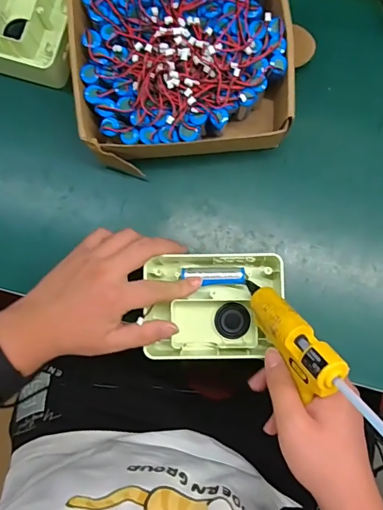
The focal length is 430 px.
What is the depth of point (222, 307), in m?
0.43
